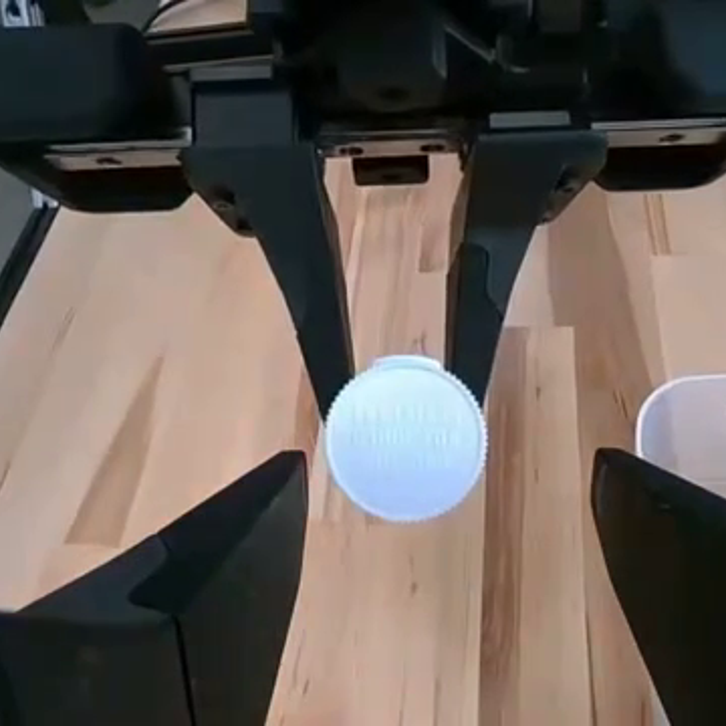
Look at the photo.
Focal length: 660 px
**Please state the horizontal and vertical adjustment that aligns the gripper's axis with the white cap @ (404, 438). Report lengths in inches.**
left: 0.4in and up: 0.3in

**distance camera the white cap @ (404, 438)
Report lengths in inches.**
4.1in

